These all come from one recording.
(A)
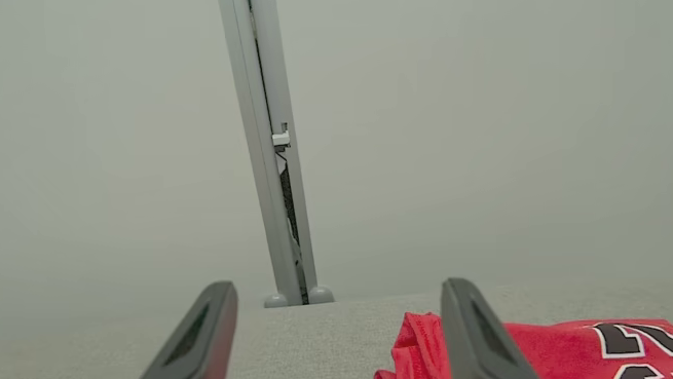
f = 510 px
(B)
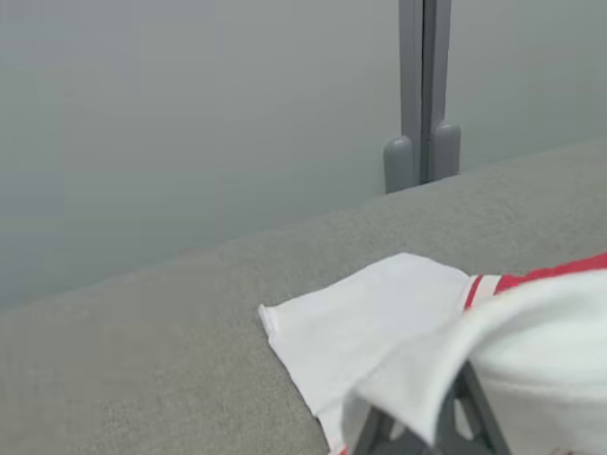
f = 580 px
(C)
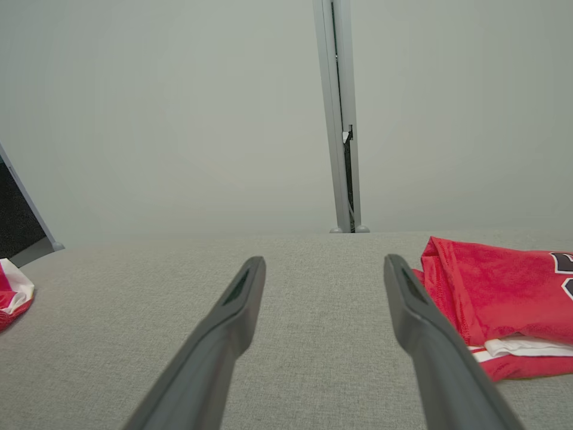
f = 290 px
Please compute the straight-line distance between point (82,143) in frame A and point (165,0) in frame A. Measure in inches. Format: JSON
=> {"value_in": 8.9}
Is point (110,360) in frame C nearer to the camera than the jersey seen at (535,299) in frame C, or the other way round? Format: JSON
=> {"value": "jersey seen at (535,299) in frame C"}
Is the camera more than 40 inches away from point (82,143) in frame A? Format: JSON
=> {"value": false}
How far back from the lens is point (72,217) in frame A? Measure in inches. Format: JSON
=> {"value_in": 29.3}
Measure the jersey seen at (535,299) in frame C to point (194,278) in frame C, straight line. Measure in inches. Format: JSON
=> {"value_in": 15.6}
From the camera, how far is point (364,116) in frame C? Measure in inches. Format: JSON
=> {"value_in": 26.3}
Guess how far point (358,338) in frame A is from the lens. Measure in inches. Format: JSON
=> {"value_in": 16.2}
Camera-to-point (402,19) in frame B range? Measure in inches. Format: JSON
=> {"value_in": 25.5}
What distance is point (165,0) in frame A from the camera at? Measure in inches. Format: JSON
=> {"value_in": 26.3}
